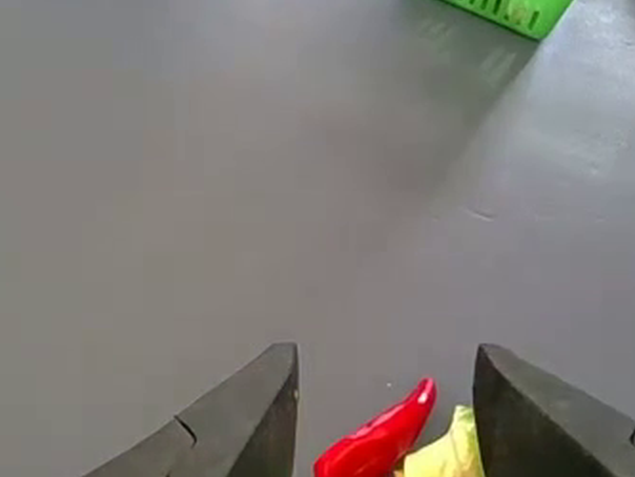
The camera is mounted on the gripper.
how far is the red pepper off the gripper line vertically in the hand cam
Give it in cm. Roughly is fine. 6 down
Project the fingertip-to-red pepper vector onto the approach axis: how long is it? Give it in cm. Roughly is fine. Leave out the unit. 6
